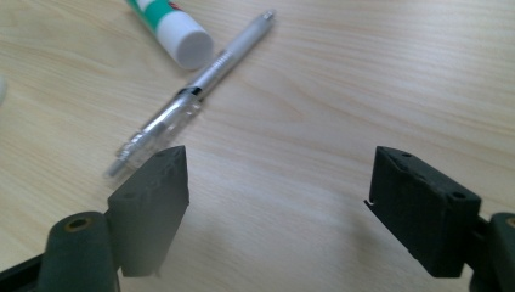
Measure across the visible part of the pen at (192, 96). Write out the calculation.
Physical size ≈ 1.2 cm
Endpoints: (184, 87), (200, 104)
Apparent size = √((200 − 184)² + (104 − 87)²) = 23 px
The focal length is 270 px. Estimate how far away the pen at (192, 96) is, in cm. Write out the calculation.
Depth = focal length × physical size ÷ apparent size = 270 × 1.2 ÷ 23 = 14.1 cm
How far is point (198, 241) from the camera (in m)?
0.114
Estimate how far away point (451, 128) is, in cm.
13.4
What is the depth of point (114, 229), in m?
0.062
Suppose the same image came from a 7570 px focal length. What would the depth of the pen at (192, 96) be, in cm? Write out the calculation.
Depth = focal length × physical size ÷ apparent size = 7570 × 1.2 ÷ 23 = 395.0 cm
